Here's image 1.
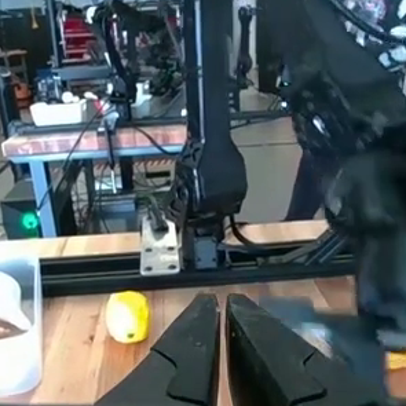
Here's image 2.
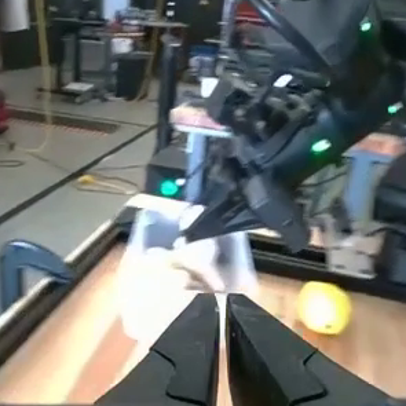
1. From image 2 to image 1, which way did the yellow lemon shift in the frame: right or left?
left
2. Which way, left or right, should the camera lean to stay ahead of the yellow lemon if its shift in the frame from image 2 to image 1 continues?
left
